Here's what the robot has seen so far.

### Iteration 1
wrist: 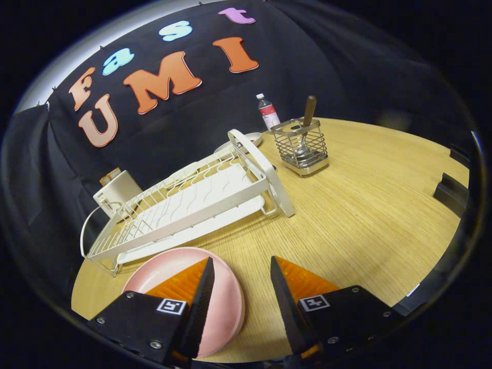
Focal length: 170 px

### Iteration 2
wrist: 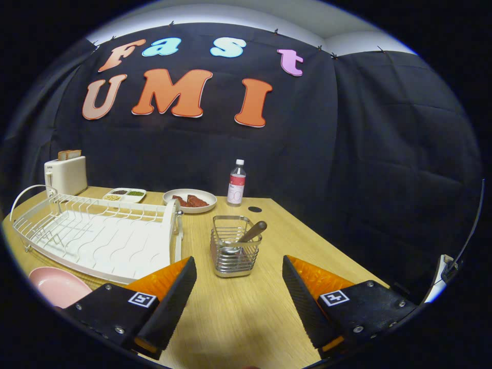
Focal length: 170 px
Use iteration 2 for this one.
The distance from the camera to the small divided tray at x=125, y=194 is 0.497 meters.
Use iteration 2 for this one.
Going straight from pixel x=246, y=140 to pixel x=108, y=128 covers 0.669 meters.
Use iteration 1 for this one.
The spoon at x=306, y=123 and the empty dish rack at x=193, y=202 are 0.305 meters apart.
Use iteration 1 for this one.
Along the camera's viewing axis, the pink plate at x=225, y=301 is 0.135 meters out.
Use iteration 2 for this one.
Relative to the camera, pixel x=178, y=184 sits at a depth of 0.702 meters.
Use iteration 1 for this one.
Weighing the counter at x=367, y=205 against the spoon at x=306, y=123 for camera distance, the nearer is the counter.
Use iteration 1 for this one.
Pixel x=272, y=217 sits 0.247 meters from the camera.
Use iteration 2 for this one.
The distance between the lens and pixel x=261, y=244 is 0.370 meters.
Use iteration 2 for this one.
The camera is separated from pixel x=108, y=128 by 0.547 meters.
